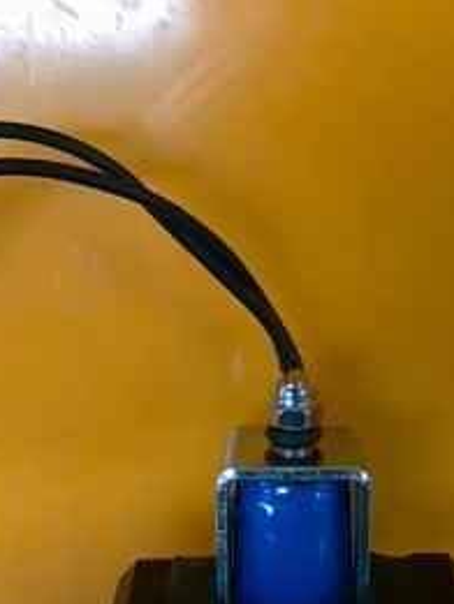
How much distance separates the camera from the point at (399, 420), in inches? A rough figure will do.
5
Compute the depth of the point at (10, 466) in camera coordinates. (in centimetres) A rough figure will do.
12
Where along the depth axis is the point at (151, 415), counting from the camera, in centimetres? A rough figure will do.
12
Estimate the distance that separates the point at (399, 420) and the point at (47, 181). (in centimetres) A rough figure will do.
5
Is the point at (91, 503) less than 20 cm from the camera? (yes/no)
Yes.
